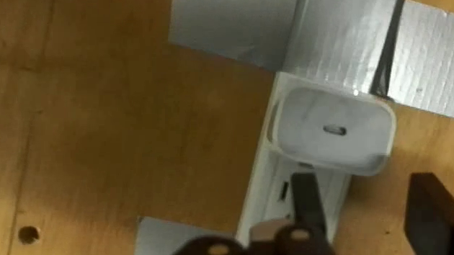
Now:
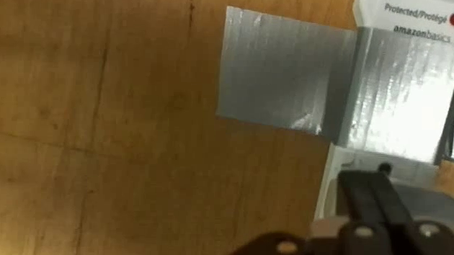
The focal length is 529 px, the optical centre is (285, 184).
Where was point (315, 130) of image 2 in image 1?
[260, 61]
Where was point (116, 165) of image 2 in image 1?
[65, 87]
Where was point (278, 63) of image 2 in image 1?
out of view
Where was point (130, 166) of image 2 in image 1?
[79, 89]
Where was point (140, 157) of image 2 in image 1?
[90, 80]
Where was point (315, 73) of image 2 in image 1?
[263, 7]
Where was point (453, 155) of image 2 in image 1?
[389, 93]
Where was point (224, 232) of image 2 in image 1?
[171, 159]
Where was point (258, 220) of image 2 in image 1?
[204, 148]
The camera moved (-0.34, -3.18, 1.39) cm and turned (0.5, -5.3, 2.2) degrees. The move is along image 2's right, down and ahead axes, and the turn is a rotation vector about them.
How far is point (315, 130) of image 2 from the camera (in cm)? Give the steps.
Same point in image 1: (260, 61)
Lens distortion: small
Without the rotation = (260, 61) rotated by (-0.5, 5.3, -2.2) degrees = (304, 66)
Parallax in y = 66 - 130 = -64 px
Pixels from centre = 66 - 184 = -118 px
Depth = (focal length * move down - pixels from centre * move ahead) / parallax = (529 * (-3.18) - (-118) * 1.39) / (-64) = (-1682.22 - (-164.02)) / (-64) = -1518.2 / (-64) = 23.7 cm
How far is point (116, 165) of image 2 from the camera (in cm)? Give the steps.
Same point in image 1: (65, 87)
Lens distortion: small
Without the rotation = (65, 87) rotated by (-0.5, 5.3, -2.2) degrees = (117, 102)
Parallax in y = 102 - 165 = -63 px
Pixels from centre = 102 - 184 = -82 px
Depth = (focal length * move down - pixels from centre * move ahead) / parallax = (529 * (-3.18) - (-82) * 1.39) / (-63) = (-1682.22 - (-113.98)) / (-63) = -1568.24 / (-63) = 24.9 cm
